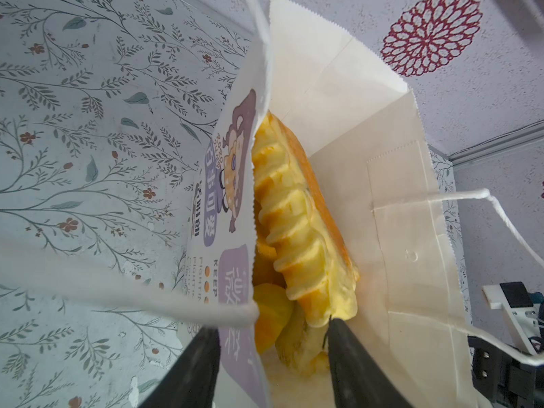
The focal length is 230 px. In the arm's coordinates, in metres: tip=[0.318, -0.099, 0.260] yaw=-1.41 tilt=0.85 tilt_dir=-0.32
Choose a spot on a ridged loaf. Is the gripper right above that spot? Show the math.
Ridged loaf: pixel (298, 226)
Going straight down, the gripper lands at: (188, 288)
Offset right in the image ≈ 0.030 m
Offset up in the image ≈ 0.048 m
Image right, in the arm's axes = (cos(yaw), sin(yaw)) = (cos(-1.41), sin(-1.41)) = (0.160, -0.987)
Image up, in the arm's axes = (-sin(yaw), cos(yaw)) = (0.987, 0.160)
Move = offset right × image right + offset up × image up = 0.030 × (0.160, -0.987) + 0.048 × (0.987, 0.160) = (0.052, -0.022) m
Target = tip + move = (0.318, -0.099) + (0.052, -0.022) = (0.370, -0.121) m
Length of the move = √(0.052² + (-0.022)²) = 0.056 m
Lined up (within 0.02 m)? 0.056 ≥ 0.02, so no
